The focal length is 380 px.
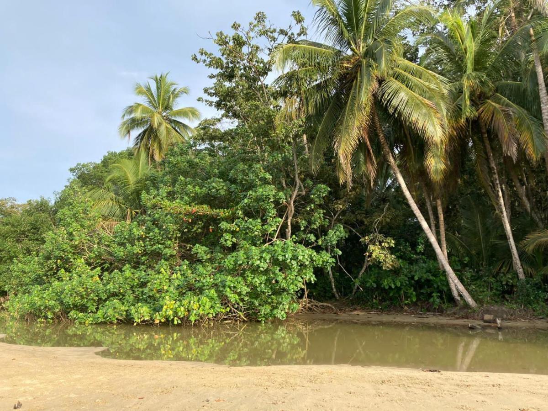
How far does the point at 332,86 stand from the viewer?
11.1 meters

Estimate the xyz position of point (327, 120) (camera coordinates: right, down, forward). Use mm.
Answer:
(1566, -2508, 11211)

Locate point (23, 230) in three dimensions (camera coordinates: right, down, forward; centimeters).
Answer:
(-1172, 116, 1778)

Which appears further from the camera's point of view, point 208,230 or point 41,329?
point 208,230

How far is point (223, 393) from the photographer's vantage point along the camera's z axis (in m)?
4.21

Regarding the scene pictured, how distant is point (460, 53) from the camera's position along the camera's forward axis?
11047mm

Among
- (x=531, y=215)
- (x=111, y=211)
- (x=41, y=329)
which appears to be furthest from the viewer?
(x=111, y=211)

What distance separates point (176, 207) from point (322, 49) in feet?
19.9

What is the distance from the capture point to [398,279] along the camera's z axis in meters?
12.2

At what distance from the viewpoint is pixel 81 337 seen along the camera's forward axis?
8.93 m

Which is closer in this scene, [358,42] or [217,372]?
[217,372]

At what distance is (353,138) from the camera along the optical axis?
32.8ft

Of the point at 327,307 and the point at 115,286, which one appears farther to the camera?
the point at 327,307

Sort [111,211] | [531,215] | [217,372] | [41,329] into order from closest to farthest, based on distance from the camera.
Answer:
[217,372] < [41,329] < [531,215] < [111,211]

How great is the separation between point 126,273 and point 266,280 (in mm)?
3916

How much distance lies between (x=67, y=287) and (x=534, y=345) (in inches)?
434

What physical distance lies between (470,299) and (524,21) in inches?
326

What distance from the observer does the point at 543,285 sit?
36.4 feet

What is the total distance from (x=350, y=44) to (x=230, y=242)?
254 inches

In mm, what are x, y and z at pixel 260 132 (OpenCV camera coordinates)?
(-406, -2273, 11883)

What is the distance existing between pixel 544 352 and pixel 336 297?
7.81m

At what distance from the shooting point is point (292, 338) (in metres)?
8.83

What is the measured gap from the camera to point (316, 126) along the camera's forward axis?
456 inches
